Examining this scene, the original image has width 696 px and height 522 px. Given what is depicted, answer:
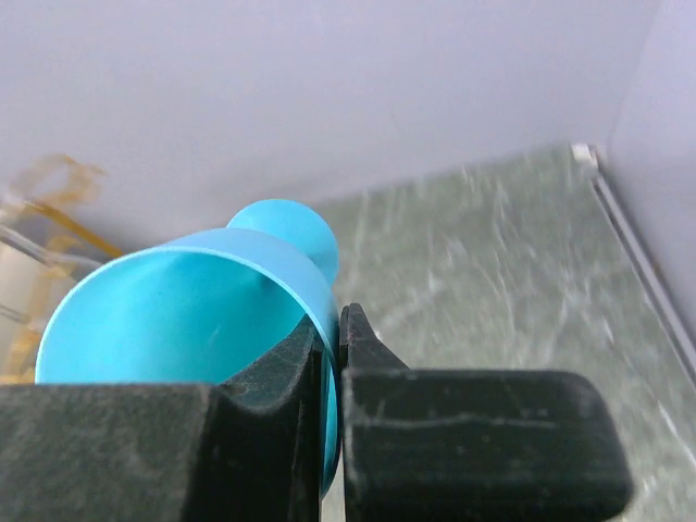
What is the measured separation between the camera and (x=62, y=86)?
19.60 inches

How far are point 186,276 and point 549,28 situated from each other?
51.1 cm

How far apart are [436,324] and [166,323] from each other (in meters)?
0.457

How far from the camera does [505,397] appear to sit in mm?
38

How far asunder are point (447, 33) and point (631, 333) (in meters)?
0.415

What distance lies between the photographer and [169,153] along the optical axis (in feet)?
1.985

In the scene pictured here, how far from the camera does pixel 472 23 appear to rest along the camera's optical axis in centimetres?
47.5

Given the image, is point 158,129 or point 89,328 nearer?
point 89,328

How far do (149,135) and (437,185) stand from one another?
0.429m

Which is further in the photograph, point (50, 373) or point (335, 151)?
point (335, 151)

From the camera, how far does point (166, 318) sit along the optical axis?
0.159 metres

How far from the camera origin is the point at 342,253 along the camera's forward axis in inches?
26.32

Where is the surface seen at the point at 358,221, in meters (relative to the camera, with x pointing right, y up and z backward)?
(0.004, 0.059, -0.692)

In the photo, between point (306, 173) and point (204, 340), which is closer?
point (204, 340)

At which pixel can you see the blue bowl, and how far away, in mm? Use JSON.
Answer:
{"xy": [185, 315], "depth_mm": 165}

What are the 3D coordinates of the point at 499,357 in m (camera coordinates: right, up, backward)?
(0.179, -0.124, -0.533)

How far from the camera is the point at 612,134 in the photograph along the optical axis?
0.624 metres

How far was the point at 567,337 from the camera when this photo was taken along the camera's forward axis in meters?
0.524
